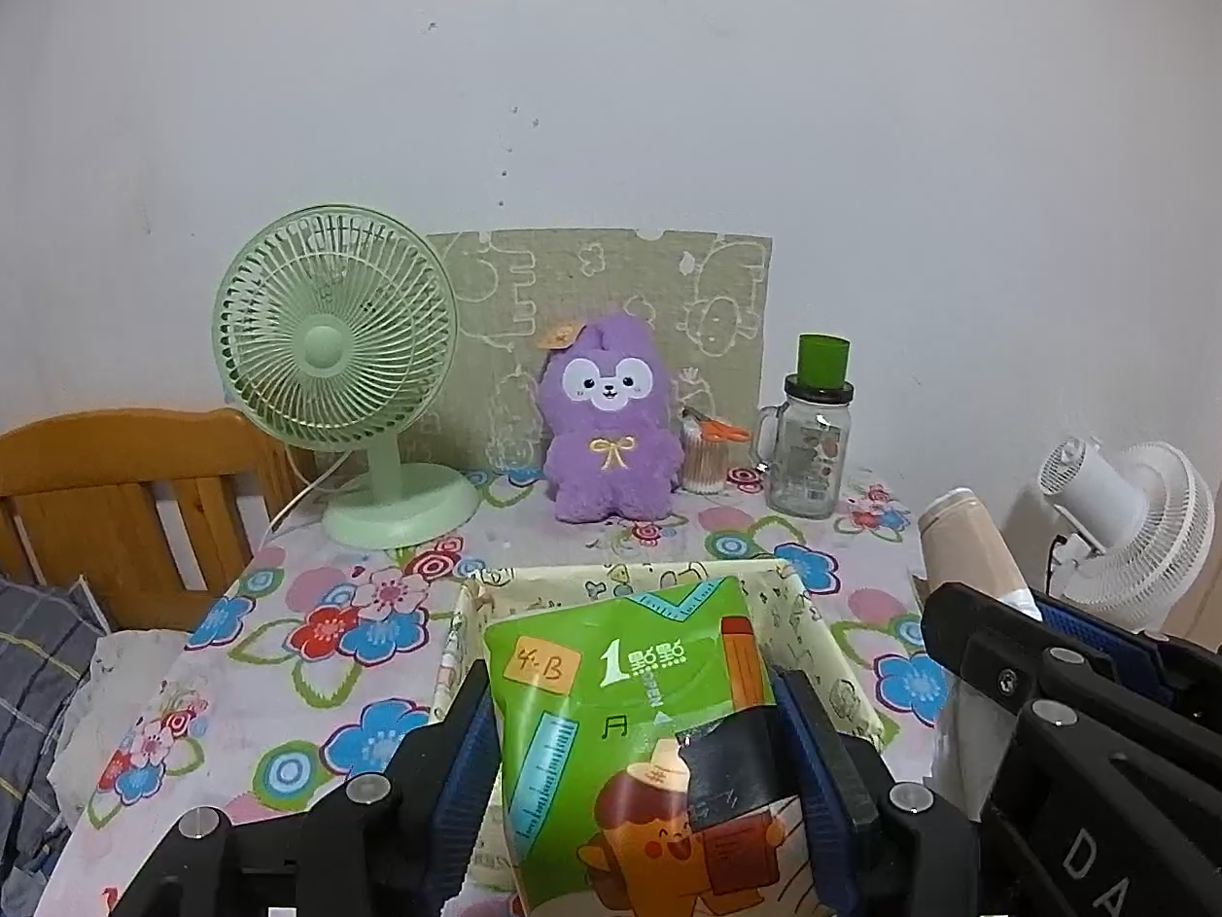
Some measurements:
- Is the width of the purple plush toy above 28 cm? Write 1 for yes and 0 for no.
= 0
- Of the flowered bedsheet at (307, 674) and the purple plush toy, which one is farther from the camera?
= purple plush toy
- distance from camera to the green fan, in centimetres?
= 40.1
